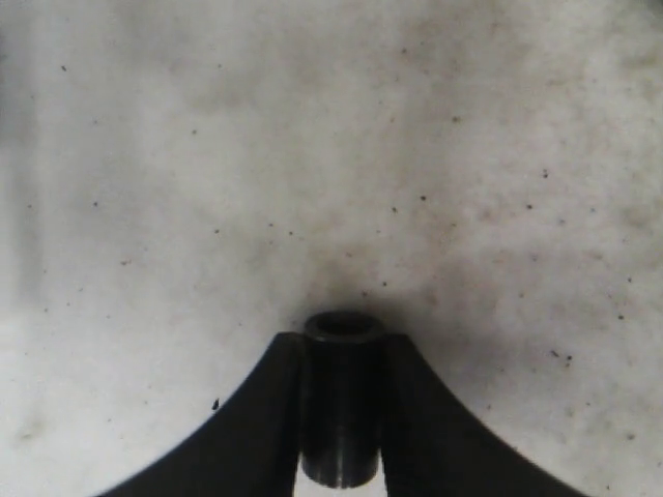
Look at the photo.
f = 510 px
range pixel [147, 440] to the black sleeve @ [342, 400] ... 2.6 in
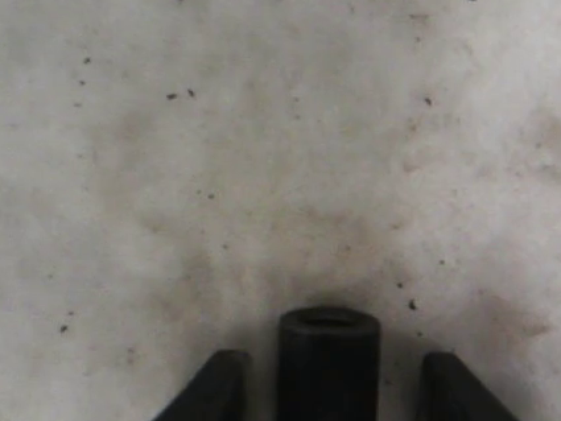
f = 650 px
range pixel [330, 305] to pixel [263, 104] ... 1.6 in
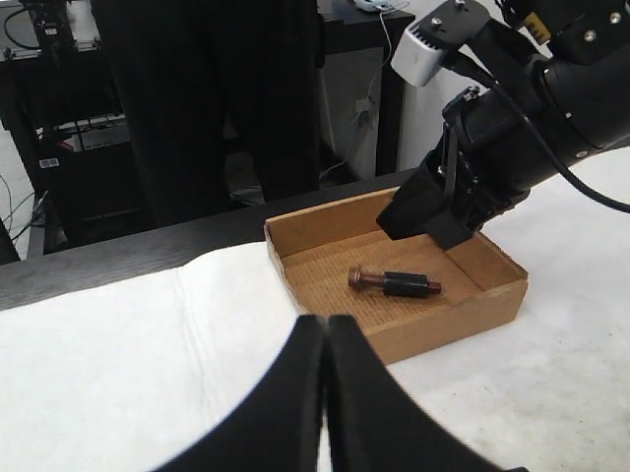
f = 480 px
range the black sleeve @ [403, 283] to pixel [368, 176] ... 55.1 in
